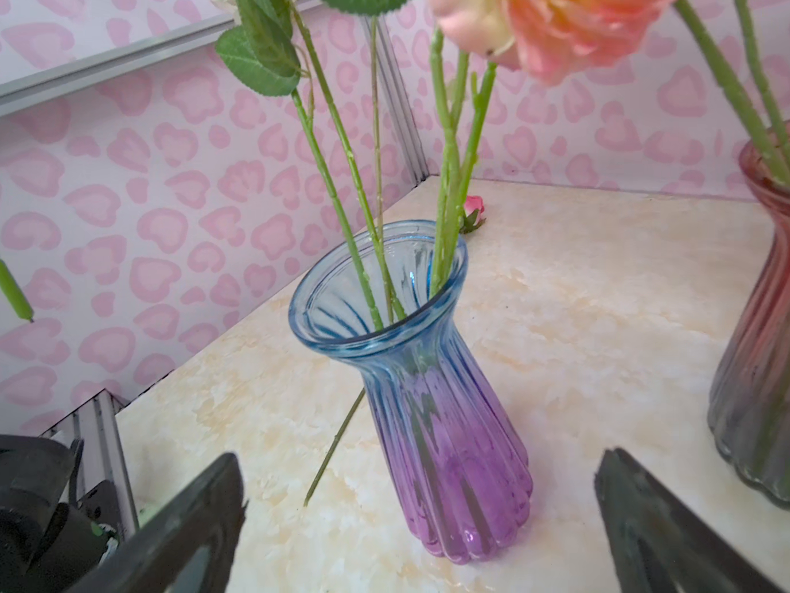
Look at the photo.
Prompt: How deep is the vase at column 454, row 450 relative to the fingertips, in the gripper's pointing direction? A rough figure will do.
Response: Roughly 0.10 meters

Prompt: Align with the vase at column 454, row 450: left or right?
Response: Right

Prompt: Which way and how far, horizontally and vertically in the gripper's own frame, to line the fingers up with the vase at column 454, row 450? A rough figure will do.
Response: Right: 0.02 meters and down: 0.11 meters

